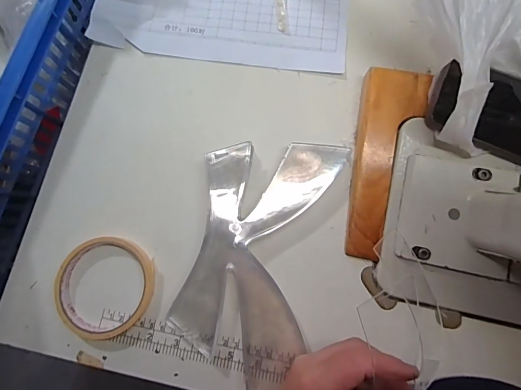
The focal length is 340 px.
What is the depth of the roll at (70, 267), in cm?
31.9
